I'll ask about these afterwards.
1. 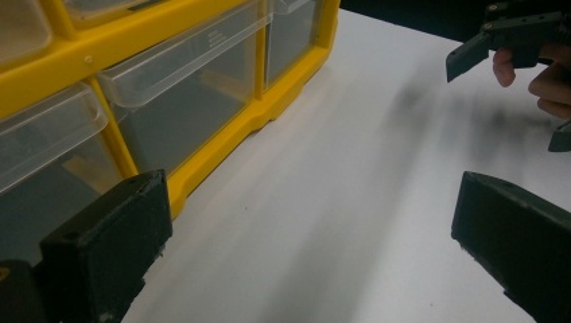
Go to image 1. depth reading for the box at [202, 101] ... 7.1 inches
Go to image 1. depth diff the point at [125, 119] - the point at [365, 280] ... -1.8 inches
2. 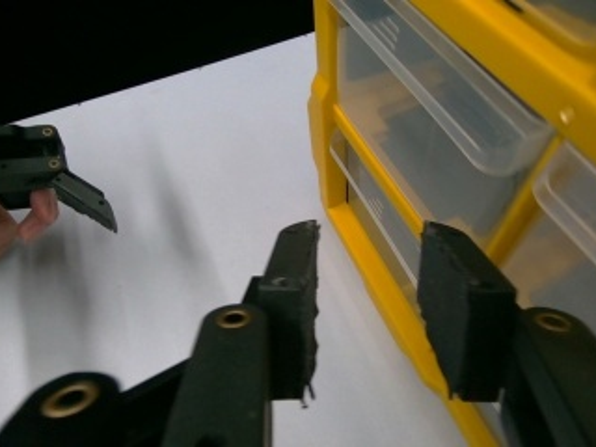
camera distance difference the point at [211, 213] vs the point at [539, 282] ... 8.5 inches
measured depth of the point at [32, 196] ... 10.0 inches
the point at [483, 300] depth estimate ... 2.7 inches
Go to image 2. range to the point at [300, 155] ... 14.5 inches
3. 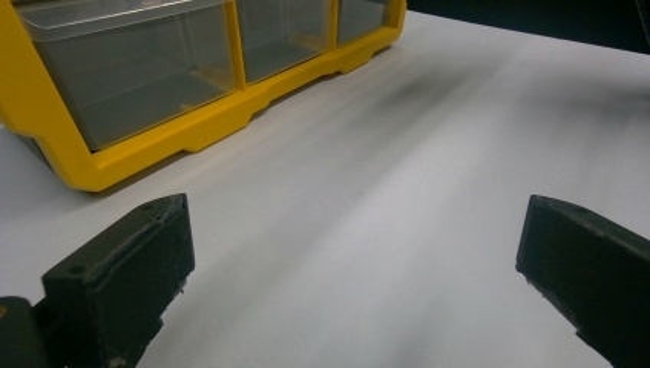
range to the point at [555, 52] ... 17.3 inches
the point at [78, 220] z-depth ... 7.7 inches
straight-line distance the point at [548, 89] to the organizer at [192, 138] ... 14.2 inches
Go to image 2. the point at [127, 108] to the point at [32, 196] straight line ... 7.5 inches
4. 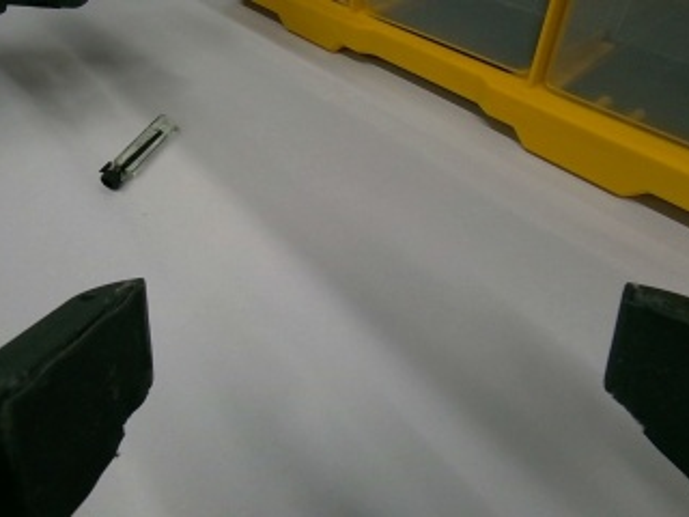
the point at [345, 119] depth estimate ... 9.9 inches
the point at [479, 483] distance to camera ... 5.2 inches
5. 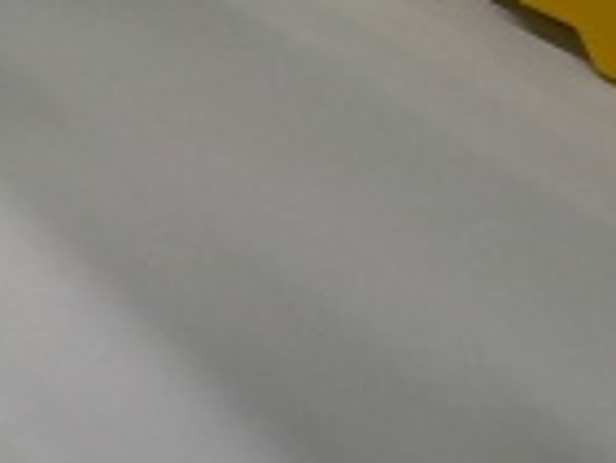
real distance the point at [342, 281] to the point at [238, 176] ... 1.5 inches
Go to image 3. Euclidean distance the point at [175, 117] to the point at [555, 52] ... 18.8 inches
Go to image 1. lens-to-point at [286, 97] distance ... 10.5 inches
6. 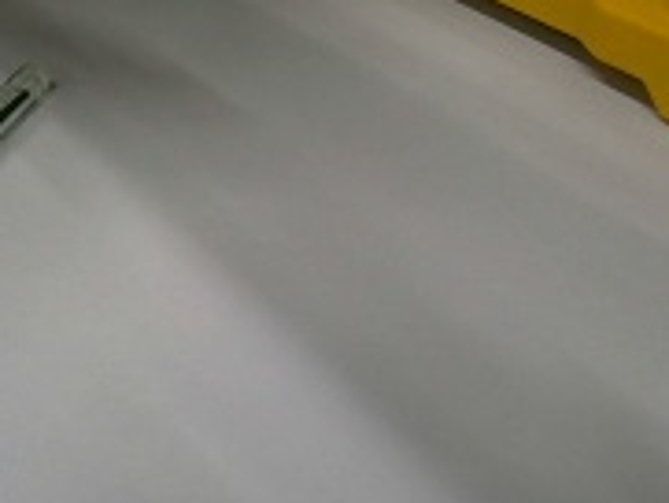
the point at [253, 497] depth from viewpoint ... 6.0 inches
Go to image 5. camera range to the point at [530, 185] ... 8.2 inches
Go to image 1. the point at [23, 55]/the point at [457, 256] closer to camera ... The point at [23, 55]
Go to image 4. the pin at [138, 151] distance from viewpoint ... 9.1 inches
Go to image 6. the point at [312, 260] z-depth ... 7.7 inches
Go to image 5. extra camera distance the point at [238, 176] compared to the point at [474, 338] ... 1.2 inches
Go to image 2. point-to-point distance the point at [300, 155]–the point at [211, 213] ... 3.7 inches
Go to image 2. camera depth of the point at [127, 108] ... 16.4 inches
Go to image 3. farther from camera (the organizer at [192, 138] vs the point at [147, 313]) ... The organizer at [192, 138]
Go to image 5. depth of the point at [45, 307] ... 7.1 inches
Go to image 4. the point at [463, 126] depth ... 9.5 inches
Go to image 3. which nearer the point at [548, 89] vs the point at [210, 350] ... The point at [210, 350]
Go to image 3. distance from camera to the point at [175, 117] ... 9.2 inches
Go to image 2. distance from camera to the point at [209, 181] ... 14.2 inches
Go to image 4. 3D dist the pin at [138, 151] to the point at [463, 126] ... 6.5 inches
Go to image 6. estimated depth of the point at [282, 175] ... 8.7 inches
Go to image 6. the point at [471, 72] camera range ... 9.8 inches
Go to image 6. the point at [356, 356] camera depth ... 6.9 inches
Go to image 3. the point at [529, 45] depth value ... 18.1 inches
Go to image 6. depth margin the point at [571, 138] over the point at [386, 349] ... 1.8 inches
